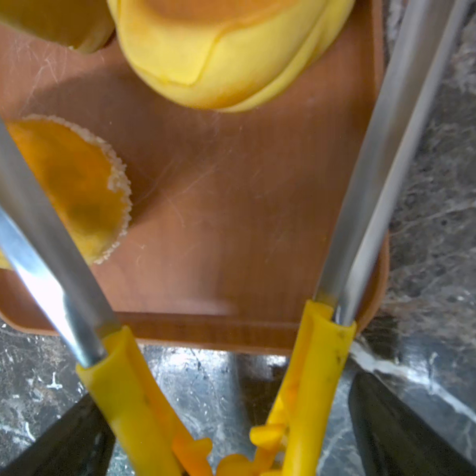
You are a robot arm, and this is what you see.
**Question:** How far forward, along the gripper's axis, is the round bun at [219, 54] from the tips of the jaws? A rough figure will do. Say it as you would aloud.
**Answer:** two centimetres

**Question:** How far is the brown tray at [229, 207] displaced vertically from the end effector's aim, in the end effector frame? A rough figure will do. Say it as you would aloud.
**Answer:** four centimetres up

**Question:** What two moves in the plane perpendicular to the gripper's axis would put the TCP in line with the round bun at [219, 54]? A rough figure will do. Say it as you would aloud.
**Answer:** one centimetre to the left and ten centimetres up

